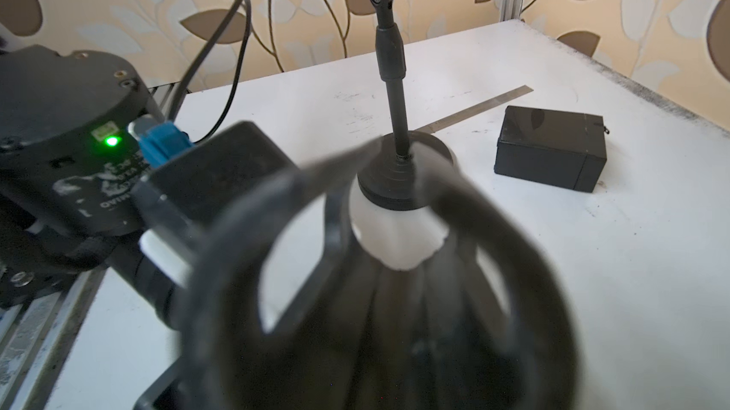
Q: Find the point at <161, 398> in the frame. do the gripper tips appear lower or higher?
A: Higher.
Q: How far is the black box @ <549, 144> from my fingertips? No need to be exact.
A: 26 centimeters.
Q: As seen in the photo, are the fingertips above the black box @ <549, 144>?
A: No.
